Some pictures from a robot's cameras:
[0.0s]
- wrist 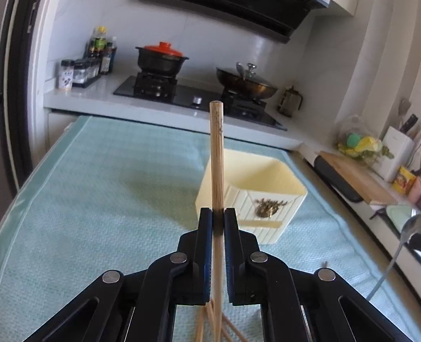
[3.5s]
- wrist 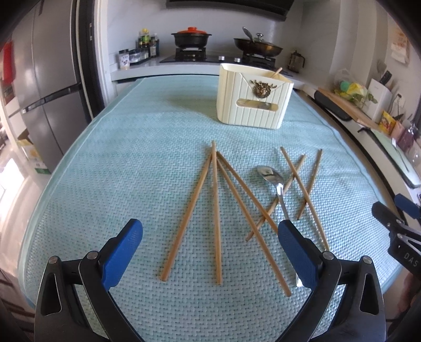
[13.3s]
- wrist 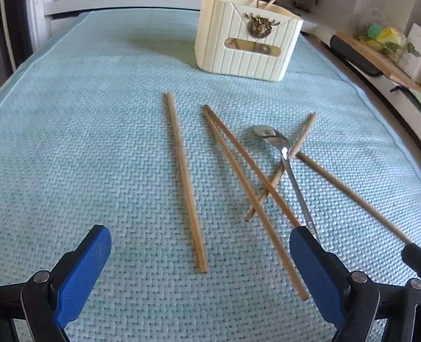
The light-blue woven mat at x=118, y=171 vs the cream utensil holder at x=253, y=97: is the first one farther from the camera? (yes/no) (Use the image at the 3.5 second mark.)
no
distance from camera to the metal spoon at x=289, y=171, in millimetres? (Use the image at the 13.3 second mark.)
240 mm
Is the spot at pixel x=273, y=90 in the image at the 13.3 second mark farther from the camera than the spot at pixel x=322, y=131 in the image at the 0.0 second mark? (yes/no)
no
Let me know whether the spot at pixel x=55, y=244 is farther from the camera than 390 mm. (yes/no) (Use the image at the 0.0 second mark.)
no
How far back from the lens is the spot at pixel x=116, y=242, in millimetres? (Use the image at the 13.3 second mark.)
165 mm
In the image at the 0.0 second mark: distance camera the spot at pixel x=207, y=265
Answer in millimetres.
78 mm
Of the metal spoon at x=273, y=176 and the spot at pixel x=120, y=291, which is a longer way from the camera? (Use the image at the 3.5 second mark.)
the metal spoon at x=273, y=176
